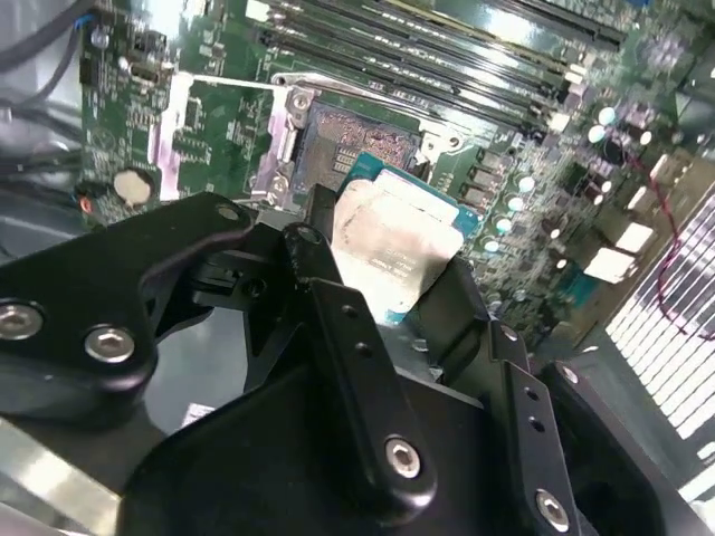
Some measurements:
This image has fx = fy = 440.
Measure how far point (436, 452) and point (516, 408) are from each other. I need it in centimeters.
2.2 cm
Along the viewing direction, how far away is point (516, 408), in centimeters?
8.8 cm
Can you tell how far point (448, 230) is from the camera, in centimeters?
14.4 cm
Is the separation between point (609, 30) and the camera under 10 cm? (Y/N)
N
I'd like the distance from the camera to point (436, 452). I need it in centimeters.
7.7 cm
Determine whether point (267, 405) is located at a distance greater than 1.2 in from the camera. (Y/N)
Y
